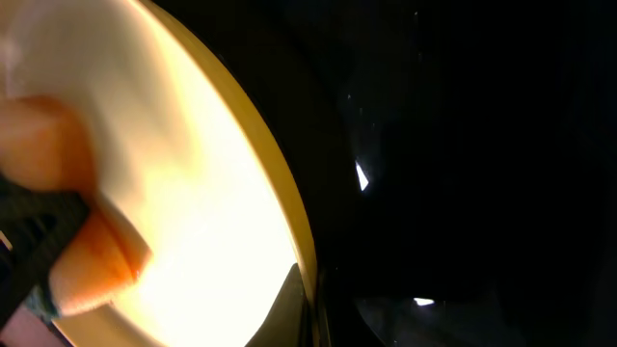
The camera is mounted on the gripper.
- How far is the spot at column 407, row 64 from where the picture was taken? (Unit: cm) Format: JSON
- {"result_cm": 6.7}
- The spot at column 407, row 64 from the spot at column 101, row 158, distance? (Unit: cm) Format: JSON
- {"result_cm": 11.5}
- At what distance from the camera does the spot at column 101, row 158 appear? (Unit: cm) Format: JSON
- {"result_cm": 12.0}
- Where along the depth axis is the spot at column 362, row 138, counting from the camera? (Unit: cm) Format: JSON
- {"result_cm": 7.8}
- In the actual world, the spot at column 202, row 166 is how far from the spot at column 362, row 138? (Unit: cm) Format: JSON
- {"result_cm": 5.1}
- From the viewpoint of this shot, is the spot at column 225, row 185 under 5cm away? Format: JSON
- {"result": false}
